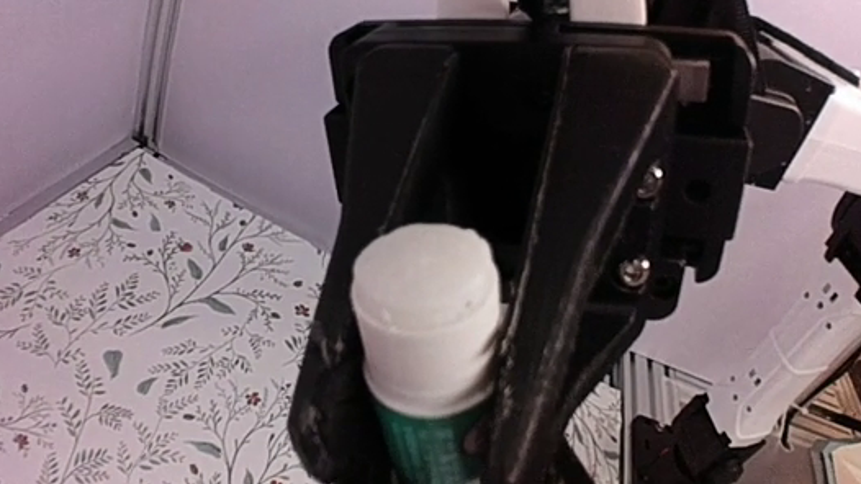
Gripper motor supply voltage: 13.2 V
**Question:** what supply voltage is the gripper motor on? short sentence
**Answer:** The gripper motor supply is at 13.2 V.

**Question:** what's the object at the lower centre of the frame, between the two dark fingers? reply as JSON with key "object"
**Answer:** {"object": "green tube with a white cap, looks like a glue stick"}

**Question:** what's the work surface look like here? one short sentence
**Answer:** It's a white surface with a printed pattern of leaves and small red flowers.

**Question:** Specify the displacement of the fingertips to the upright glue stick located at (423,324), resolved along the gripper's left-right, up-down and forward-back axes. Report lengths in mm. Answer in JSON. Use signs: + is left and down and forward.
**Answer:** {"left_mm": 5, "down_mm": -47, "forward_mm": -17}

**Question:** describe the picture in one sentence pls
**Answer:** A black two-finger gripper holds a green tube with a white cap above a leafy floral-patterned surface, with pale walls behind and another white robot arm at the right.

